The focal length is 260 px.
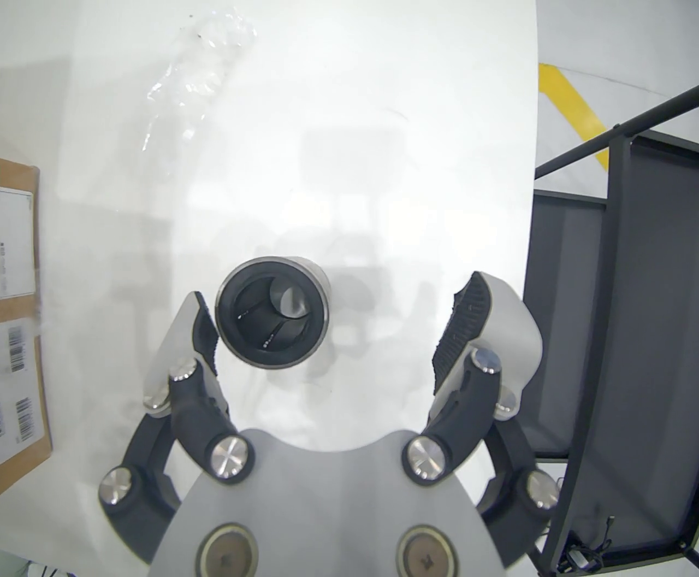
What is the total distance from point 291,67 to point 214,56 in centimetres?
5.5

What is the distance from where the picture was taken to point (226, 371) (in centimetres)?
18.9

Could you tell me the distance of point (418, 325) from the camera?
0.18 metres

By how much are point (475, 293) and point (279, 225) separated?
133 mm

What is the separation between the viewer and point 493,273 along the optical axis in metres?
0.18

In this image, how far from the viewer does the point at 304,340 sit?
0.12 meters

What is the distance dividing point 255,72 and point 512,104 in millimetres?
179

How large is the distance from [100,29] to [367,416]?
35.2 centimetres

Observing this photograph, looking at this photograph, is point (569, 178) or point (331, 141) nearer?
point (331, 141)

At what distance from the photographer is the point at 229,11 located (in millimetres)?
169

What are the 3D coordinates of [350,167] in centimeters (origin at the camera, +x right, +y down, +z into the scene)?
(0.7, -7.5, 17.6)

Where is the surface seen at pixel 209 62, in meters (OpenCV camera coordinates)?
(-0.091, -0.150, 0.172)

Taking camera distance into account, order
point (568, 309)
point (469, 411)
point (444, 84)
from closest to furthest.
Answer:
point (469, 411)
point (444, 84)
point (568, 309)

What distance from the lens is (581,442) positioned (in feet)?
1.26

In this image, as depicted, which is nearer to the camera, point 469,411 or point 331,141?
point 469,411

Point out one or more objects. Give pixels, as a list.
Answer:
- black cylinder [272, 311]

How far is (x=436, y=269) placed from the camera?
18.0cm

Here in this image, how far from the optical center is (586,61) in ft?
2.48
